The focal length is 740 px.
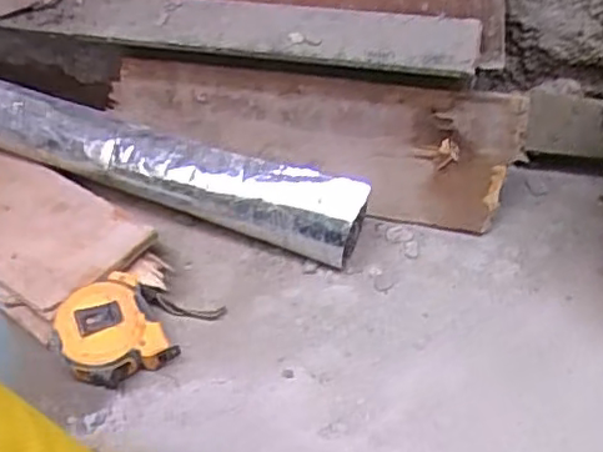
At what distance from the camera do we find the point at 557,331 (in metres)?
0.59

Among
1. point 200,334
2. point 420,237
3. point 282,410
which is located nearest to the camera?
point 282,410

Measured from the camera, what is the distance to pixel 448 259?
65.4 centimetres

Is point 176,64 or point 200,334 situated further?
point 176,64

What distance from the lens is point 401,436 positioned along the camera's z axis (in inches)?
20.68

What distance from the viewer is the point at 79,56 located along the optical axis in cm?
72.1

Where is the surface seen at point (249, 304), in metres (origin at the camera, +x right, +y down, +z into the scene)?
(-0.045, 0.066, 0.625)

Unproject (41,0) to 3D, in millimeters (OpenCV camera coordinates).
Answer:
(-247, -214, 698)

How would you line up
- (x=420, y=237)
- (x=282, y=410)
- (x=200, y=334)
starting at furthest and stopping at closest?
(x=420, y=237) → (x=200, y=334) → (x=282, y=410)

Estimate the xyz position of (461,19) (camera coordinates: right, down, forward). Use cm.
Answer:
(14.0, -18.1, 64.4)

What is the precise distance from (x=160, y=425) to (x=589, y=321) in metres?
0.35

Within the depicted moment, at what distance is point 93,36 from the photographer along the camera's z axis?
2.233 feet

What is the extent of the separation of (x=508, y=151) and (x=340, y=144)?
0.489 feet

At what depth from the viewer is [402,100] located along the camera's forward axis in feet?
2.13

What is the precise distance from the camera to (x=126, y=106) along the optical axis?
0.72 m

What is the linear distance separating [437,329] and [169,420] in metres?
0.22

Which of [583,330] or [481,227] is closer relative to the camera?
[583,330]

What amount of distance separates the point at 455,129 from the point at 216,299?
0.25 meters

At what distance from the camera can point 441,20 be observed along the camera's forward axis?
64.8 cm

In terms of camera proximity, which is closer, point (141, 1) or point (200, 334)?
point (200, 334)

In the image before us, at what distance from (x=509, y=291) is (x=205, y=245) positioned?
0.27 m

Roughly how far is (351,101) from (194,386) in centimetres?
28.2

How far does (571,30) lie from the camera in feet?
2.32
